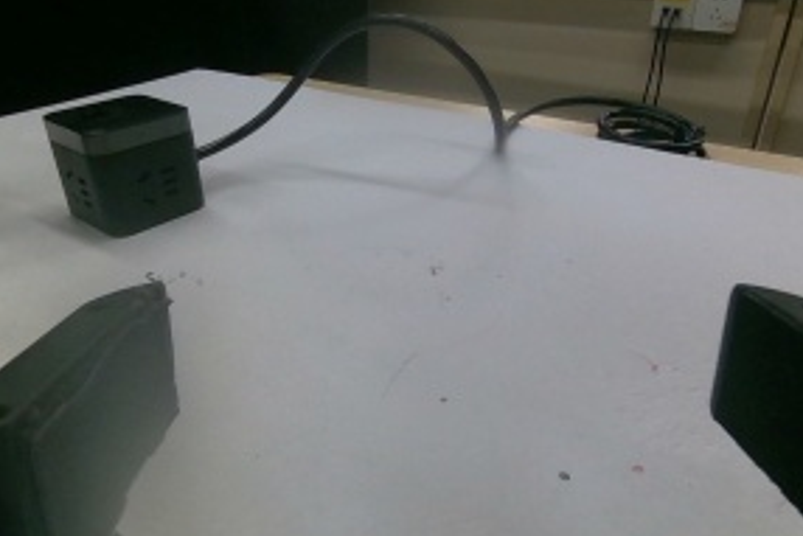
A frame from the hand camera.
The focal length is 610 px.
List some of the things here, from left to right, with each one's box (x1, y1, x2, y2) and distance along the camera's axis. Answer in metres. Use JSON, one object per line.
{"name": "black cube power strip", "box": [45, 95, 205, 236], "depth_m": 0.304}
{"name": "coiled black cable", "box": [199, 14, 508, 160], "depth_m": 0.340}
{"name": "coiled black cable", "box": [508, 95, 705, 157], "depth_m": 0.465}

